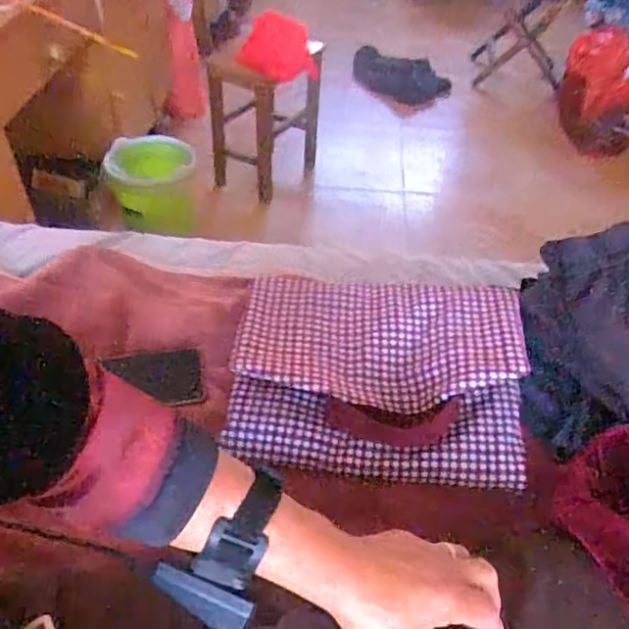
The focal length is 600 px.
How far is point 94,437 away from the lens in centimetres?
34.4

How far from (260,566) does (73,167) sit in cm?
163.3

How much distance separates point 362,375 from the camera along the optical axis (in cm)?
66.5

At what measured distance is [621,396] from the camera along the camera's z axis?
0.668m

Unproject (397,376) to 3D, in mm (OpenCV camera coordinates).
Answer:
(91, 69, 663)

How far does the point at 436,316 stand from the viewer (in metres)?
0.708

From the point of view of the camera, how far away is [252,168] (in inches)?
89.48

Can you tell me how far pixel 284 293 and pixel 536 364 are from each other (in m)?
0.314

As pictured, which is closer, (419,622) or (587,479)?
(419,622)

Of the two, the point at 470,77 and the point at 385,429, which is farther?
the point at 470,77

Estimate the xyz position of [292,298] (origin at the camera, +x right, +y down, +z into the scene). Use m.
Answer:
(-0.027, -0.020, 0.740)

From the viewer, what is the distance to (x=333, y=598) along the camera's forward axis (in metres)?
0.371

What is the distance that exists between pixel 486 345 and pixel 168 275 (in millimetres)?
458

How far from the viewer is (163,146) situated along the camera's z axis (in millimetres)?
1791

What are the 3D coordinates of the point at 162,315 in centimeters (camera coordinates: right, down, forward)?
(-20.6, 0.2, 81.2)

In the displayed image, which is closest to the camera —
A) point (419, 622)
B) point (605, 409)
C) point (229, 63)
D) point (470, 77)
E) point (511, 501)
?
point (419, 622)

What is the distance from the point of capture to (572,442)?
646 mm

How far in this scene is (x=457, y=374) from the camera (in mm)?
641

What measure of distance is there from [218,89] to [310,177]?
52.0cm

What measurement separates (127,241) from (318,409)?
0.471 meters

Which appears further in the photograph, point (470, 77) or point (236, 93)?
point (470, 77)

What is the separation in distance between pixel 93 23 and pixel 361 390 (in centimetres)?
119.0

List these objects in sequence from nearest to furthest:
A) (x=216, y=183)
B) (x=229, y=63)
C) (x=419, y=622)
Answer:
(x=419, y=622) → (x=229, y=63) → (x=216, y=183)
